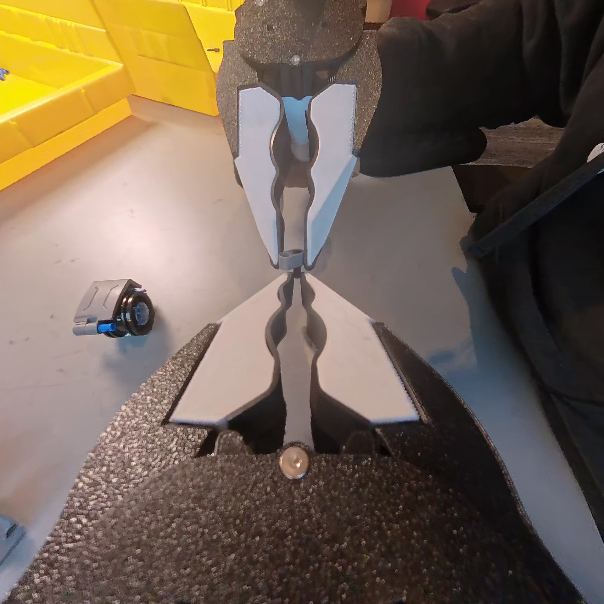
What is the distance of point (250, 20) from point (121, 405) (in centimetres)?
24.0

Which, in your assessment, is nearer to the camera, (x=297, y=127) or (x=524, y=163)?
(x=297, y=127)

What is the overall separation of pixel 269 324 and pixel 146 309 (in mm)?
131

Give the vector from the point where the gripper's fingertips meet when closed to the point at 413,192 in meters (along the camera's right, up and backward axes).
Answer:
(0.119, 0.102, -0.117)

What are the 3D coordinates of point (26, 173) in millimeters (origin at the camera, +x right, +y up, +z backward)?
(-289, 135, -266)

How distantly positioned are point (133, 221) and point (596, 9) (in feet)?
1.361

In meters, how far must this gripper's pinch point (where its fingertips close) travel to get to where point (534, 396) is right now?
0.174

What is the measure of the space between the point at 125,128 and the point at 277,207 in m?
0.323

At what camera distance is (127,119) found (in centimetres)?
33.0

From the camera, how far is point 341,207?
256 mm

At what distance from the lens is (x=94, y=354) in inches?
6.95

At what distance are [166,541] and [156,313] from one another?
0.585ft

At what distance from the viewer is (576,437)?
146 mm

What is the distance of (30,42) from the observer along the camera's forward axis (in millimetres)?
318

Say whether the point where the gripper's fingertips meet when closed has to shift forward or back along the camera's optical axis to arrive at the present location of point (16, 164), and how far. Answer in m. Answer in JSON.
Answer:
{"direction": "forward", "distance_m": 0.100}

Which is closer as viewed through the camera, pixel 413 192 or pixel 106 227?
pixel 106 227

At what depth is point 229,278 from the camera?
0.211m

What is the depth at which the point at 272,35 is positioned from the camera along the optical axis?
0.461 feet

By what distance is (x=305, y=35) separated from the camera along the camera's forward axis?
13.9 cm

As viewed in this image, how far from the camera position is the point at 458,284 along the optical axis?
213mm

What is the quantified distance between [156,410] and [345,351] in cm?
5.7

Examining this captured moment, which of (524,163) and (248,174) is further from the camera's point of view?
(524,163)

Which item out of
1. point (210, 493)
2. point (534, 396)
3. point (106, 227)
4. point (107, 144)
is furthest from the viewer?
point (107, 144)

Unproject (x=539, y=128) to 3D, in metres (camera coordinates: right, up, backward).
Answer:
(1.557, 1.140, -1.663)

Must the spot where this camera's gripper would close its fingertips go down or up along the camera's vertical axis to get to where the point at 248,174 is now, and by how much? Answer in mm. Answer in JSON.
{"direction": "up", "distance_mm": 57}

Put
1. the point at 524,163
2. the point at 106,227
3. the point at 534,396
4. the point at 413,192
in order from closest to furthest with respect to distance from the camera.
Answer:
the point at 534,396, the point at 106,227, the point at 413,192, the point at 524,163

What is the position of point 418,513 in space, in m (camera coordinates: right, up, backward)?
(0.021, -0.038, -0.045)
